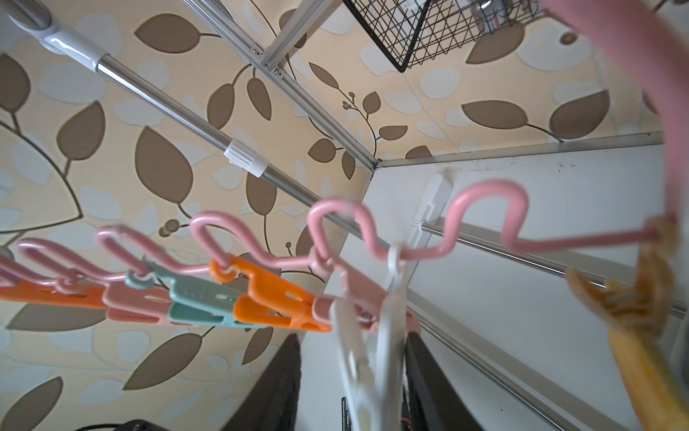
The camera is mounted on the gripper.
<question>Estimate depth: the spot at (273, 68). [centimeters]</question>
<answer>58.7 centimetres</answer>
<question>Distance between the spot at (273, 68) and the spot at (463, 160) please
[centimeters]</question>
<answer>49.6 centimetres</answer>
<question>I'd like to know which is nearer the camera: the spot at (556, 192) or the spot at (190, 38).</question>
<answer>the spot at (556, 192)</answer>
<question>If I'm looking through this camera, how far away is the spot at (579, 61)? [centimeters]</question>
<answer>31.4 centimetres</answer>
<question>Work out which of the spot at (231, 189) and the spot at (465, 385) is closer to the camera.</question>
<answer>the spot at (465, 385)</answer>
